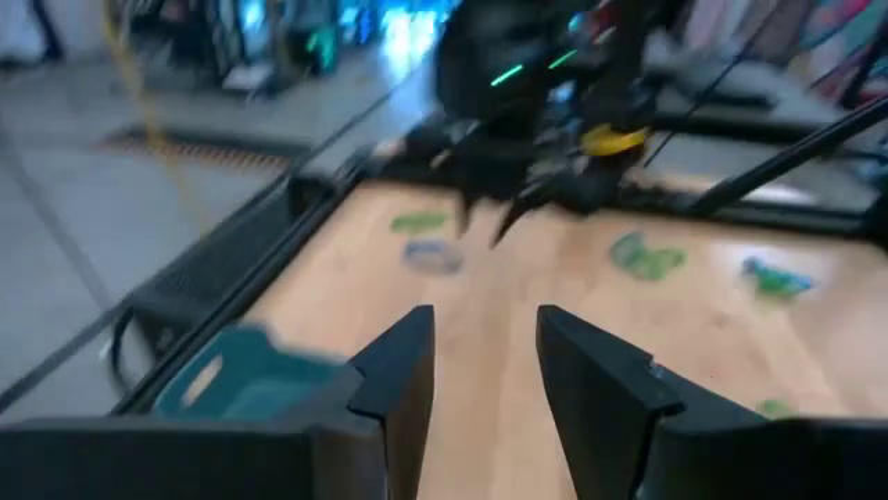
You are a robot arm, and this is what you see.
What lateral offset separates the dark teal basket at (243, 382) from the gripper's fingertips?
Left 169 mm.
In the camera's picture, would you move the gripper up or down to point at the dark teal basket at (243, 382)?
Down.
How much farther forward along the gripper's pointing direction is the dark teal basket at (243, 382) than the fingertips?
194 mm.
